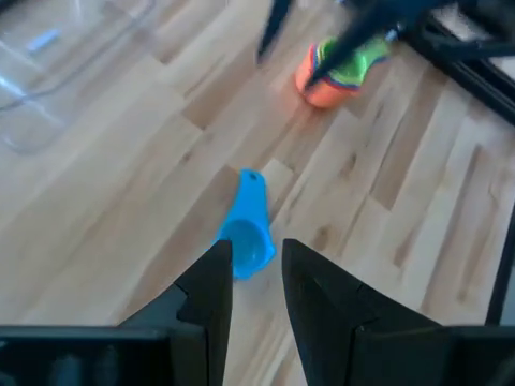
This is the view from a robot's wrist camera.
The arm's lateral step to align the jaws with the orange cup is 0.117 m right.
In the pointing direction, the distance still to close between the jaws and the orange cup is 0.384 m.
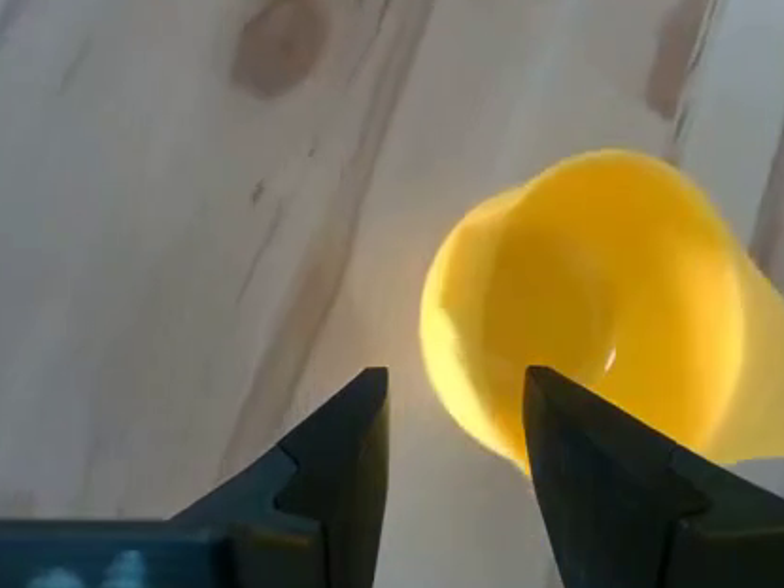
The arm's lateral step to align the jaws with the yellow cup is 0.036 m right.
In the pointing direction, the distance still to close between the jaws and the yellow cup is 0.048 m.
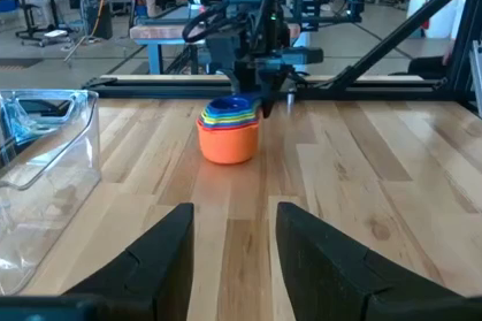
In the pointing direction, the distance still to close between the jaws and the orange cup is 0.369 m.
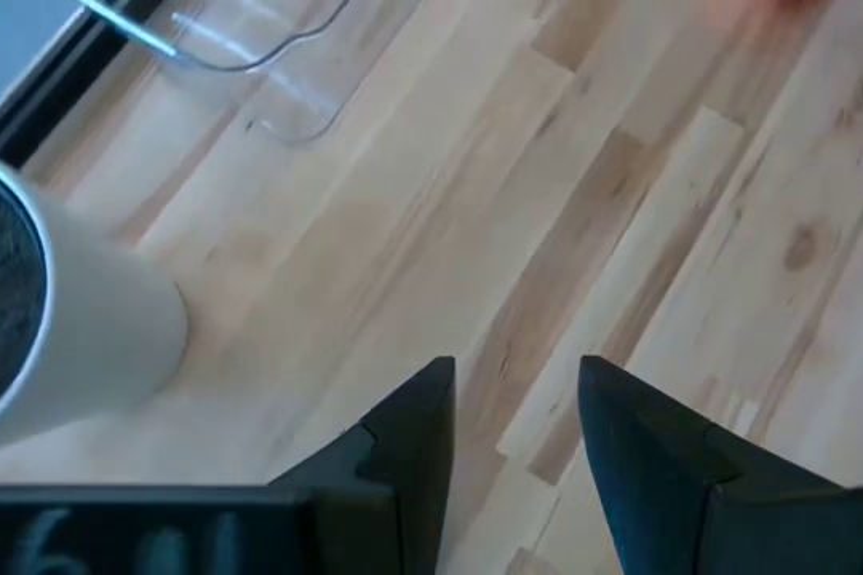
In the pointing direction, the distance still to close between the jaws and the white plant pot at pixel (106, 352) is 0.115 m.
